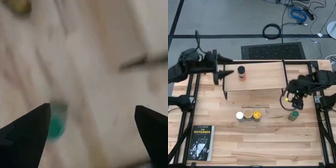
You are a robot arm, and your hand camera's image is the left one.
Operator: Before grasping the green lid at (56, 123), what lateral and vertical alignment move is needed?
A: 5 cm to the left; 8 cm down
B: 5 cm to the right; 8 cm up
C: 5 cm to the right; 8 cm down
D: 5 cm to the left; 8 cm up
Robot: A: 5 cm to the left; 8 cm down
Operator: Determine the axial distance between the fingertips and the green lid at (56, 123).
A: 10 cm
B: 6 cm
C: 2 cm
D: 4 cm
Robot: A: 10 cm
